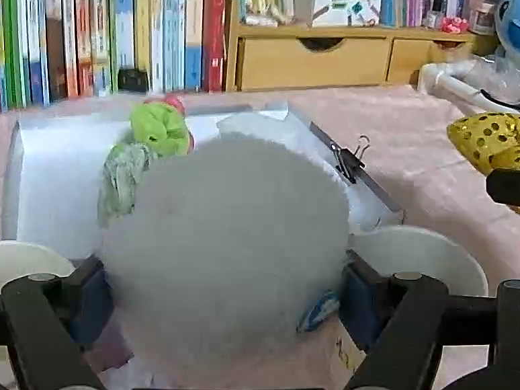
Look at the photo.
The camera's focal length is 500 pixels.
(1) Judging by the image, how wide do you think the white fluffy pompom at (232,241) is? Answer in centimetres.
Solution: Best guess: 6.5 cm.
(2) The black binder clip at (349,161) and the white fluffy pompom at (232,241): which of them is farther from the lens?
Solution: The black binder clip is further.
